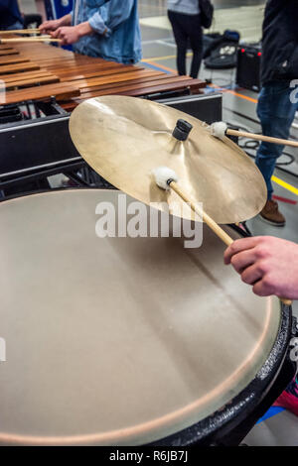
<question>How far away does the mallet at pixel x=172, y=183 sit from the point where this was shot, in cm? Roughly is fine. Digits only.</question>
<answer>82</answer>
<question>From this vantage point, how far off is the spot at pixel x=59, y=292, in cm? Roughly is fine. Digits only.</question>
<answer>84</answer>
<question>Checking: how far is the spot at pixel x=17, y=241 from my camera right now, in cm? Roughly is fine. Digits only.</question>
<answer>95</answer>
<question>whether the spot at pixel x=222, y=360 is farther from the viewer than the spot at pixel x=78, y=222</question>
<answer>No.</answer>
<question>I want to know how far the mallet at pixel x=172, y=183 is from the spot at pixel x=17, y=241. Give it in cm. Roughly is fine. Digits only.</question>
<answer>36</answer>
